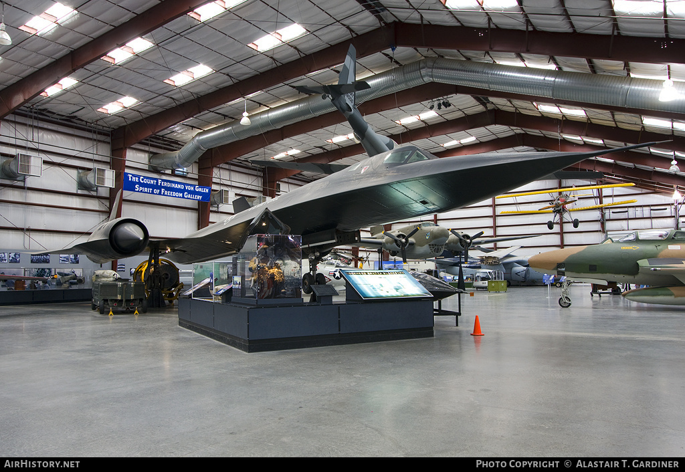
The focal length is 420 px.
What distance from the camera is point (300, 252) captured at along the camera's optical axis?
22.9 ft

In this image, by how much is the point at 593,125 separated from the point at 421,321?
67.7 feet

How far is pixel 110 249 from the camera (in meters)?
12.4

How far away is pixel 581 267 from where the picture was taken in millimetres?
12508

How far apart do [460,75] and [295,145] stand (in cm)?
1427

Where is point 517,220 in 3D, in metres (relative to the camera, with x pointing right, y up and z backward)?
(16.51, 1.42, -39.69)

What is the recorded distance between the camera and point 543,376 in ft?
14.3

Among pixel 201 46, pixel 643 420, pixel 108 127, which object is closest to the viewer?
pixel 643 420

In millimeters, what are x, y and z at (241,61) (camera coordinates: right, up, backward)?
(-4208, 7311, -17578)

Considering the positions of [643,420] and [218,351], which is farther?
[218,351]

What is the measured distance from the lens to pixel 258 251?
662 centimetres

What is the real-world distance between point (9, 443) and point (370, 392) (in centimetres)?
264

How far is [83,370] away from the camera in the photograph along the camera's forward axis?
4.97m

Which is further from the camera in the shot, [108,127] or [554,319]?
[108,127]

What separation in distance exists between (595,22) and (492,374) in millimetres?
12643

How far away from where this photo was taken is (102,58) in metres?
16.3

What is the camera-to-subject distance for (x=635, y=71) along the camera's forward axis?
15125mm

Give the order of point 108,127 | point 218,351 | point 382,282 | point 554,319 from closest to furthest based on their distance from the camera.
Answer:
1. point 218,351
2. point 382,282
3. point 554,319
4. point 108,127

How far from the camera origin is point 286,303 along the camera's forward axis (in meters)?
6.40

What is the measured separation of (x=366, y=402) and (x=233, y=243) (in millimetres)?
9588

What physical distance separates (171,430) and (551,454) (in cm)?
243

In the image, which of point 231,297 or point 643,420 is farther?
point 231,297

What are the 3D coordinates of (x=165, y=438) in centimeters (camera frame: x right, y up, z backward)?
(-116, -133, -276)
